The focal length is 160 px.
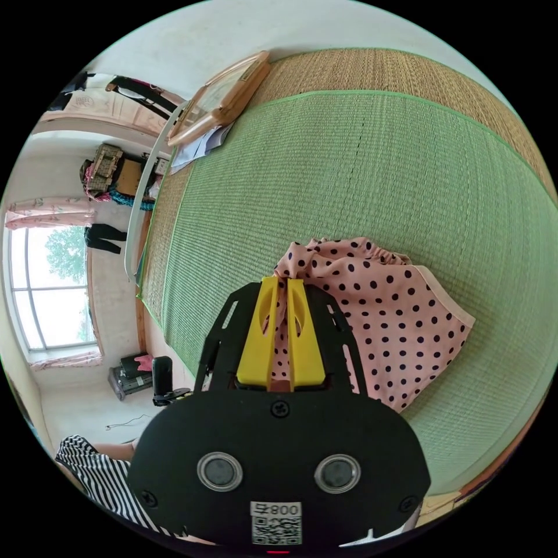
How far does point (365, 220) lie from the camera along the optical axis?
16.8cm

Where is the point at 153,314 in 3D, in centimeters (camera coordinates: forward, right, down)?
(49.7, -47.7, 11.4)

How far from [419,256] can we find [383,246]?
0.140 ft

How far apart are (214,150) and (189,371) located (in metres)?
0.588

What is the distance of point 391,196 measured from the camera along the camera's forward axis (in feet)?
0.487

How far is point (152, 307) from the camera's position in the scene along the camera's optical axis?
499 mm

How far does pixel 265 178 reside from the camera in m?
0.239

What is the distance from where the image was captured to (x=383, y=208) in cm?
15.5

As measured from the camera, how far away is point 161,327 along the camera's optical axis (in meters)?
0.463

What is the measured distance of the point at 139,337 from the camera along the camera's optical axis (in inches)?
98.80

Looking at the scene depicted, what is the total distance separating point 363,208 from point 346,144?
0.341 ft

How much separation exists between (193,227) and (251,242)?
0.197 m

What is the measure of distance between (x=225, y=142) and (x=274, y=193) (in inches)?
9.71

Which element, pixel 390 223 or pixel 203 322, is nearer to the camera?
pixel 390 223

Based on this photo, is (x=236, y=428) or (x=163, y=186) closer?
(x=236, y=428)

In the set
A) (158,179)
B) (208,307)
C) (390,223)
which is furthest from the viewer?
(158,179)

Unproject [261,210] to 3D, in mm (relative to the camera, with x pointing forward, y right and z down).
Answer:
(245, -30, -117)

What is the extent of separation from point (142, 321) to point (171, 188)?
11.058ft

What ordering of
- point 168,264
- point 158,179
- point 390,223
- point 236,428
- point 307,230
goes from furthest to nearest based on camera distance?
point 158,179 > point 168,264 > point 307,230 > point 390,223 > point 236,428

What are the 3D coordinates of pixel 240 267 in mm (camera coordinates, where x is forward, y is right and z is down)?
(269, -67, -29)

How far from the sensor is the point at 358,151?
0.524 feet

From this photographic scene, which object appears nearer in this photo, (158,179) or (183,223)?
(183,223)

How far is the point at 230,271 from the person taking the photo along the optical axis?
28.1cm
